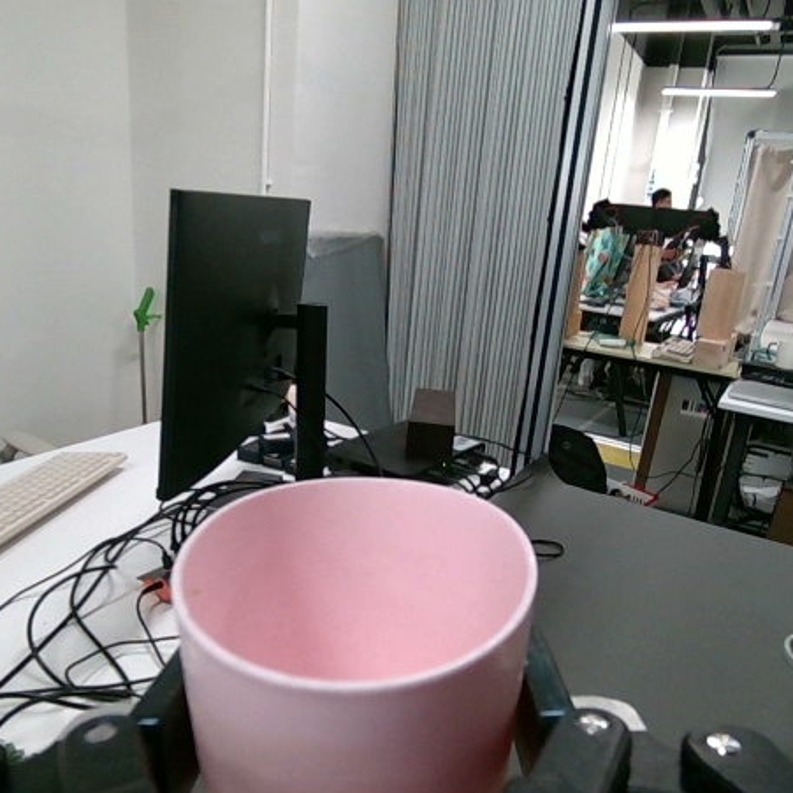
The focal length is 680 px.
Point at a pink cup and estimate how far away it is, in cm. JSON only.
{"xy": [352, 607], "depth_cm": 16.3}
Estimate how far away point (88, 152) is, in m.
2.259
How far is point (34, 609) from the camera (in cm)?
75.4
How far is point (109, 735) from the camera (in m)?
0.111
